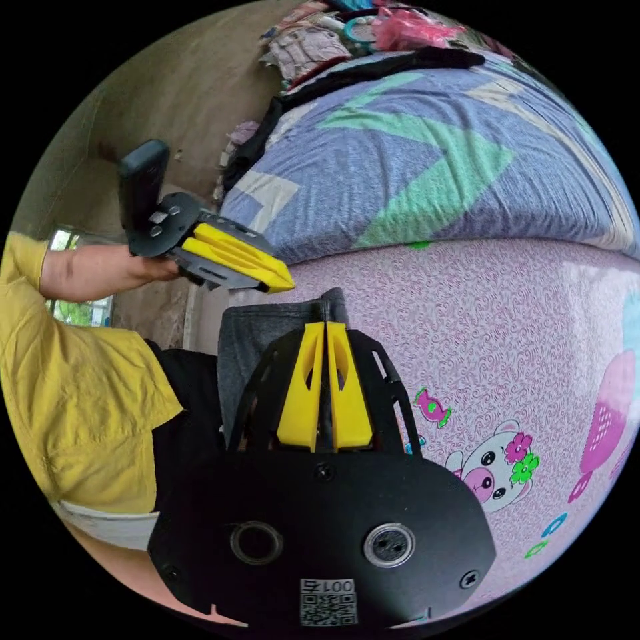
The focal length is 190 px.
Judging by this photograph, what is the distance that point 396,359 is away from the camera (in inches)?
8.13
